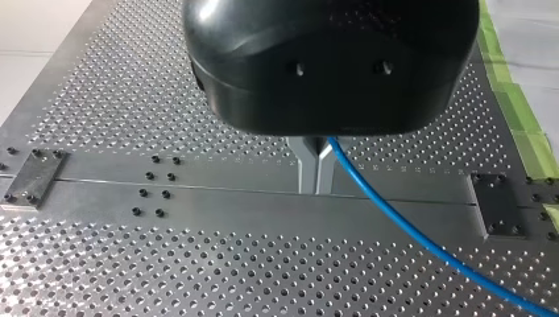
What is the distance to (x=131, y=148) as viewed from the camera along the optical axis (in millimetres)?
597

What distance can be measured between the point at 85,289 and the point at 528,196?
575 millimetres

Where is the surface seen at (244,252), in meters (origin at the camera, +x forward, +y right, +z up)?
(0.488, -0.048, -0.100)

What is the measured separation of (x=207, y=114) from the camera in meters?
0.65

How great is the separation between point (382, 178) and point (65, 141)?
1.548 feet

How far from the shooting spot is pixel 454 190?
1.816 ft

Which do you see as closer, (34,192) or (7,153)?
(34,192)

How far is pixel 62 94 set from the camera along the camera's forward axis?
671 millimetres

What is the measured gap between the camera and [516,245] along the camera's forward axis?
0.50 m

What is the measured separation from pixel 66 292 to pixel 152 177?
0.581 feet

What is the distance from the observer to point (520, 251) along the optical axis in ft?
1.62

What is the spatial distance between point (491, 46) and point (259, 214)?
0.58 m

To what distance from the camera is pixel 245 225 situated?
514 millimetres

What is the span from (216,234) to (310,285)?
0.13 metres

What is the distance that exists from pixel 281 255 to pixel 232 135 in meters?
0.22

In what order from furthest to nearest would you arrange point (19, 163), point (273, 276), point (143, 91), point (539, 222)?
point (143, 91) > point (19, 163) > point (539, 222) > point (273, 276)

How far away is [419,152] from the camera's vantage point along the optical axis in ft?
1.97

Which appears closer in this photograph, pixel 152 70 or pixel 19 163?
pixel 19 163

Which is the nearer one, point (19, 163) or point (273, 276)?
point (273, 276)

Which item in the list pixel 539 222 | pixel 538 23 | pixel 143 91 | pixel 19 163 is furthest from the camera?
pixel 538 23

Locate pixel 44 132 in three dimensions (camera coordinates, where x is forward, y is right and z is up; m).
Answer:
(0.614, -0.366, 0.058)

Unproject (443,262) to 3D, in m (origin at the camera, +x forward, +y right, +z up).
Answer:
(0.484, 0.192, -0.110)

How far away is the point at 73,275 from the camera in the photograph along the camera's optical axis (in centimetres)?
46.8
